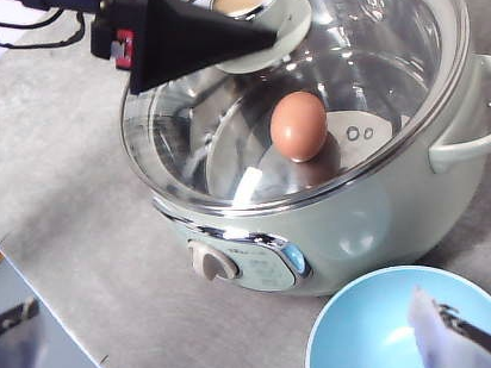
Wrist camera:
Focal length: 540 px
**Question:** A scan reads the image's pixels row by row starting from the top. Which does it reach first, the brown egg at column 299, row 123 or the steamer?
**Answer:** The brown egg

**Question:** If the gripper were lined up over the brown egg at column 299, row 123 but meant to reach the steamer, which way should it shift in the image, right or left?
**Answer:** Right

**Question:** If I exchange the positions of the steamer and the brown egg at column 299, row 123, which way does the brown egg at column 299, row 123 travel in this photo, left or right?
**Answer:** Right

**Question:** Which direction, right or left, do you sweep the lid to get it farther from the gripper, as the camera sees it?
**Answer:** Right

